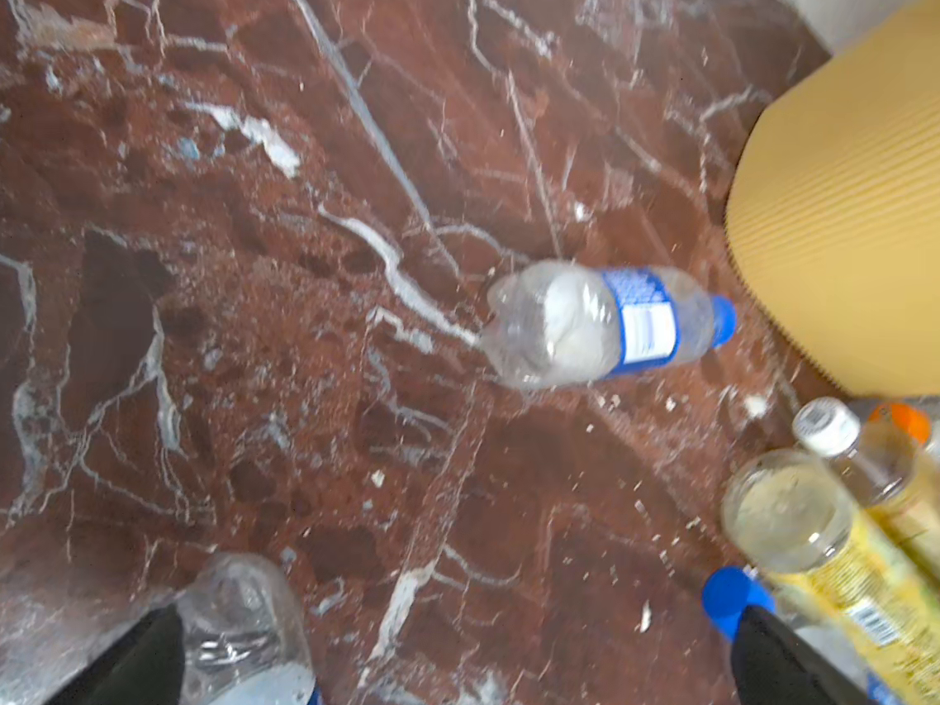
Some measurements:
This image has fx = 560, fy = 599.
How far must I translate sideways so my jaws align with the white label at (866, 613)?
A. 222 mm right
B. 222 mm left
A

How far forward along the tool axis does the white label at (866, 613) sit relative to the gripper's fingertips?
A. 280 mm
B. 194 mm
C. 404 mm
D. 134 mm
D

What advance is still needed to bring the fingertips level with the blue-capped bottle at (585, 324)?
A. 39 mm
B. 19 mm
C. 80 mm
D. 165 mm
D

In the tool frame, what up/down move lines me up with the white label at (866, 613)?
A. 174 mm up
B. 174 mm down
B

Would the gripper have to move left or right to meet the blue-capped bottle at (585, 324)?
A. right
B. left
A

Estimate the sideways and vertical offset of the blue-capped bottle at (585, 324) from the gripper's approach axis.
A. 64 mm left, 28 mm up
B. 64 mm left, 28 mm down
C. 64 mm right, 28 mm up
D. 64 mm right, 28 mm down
D

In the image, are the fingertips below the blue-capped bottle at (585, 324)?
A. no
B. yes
B

